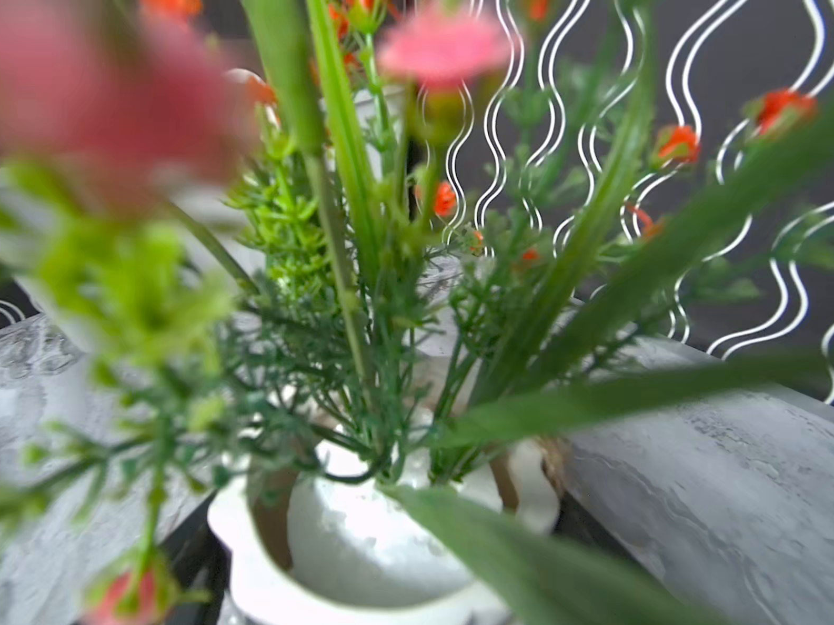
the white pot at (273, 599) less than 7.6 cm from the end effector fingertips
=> Yes.
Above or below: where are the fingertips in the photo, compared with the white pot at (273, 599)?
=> Above.
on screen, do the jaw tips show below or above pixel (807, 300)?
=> Below.
